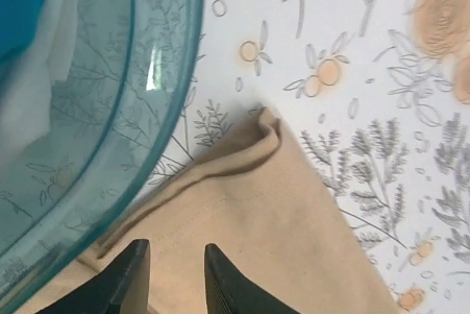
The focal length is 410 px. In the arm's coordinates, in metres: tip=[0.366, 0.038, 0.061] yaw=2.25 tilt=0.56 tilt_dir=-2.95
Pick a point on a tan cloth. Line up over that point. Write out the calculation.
Tan cloth: at (253, 198)
Where the gripper would land: (145, 202)
Error right in the image ≈ 0.052 m
Error up in the image ≈ -0.001 m
Image right, in the arm's axes = (cos(yaw), sin(yaw)) = (cos(2.25), sin(2.25)) = (-0.628, 0.778)
Image up, in the arm's axes = (-sin(yaw), cos(yaw)) = (-0.778, -0.628)
Move = error right · image right + error up · image up = 0.052 · (-0.628, 0.778) + (-0.001) · (-0.778, -0.628) = (-0.032, 0.041) m
Goal = tip + move = (0.366, 0.038) + (-0.032, 0.041) = (0.334, 0.079) m
Length of the move = √((-0.032)² + 0.041²) = 0.052 m
Lined up before moving (within 0.02 m)? 0.052 ≥ 0.02, so no
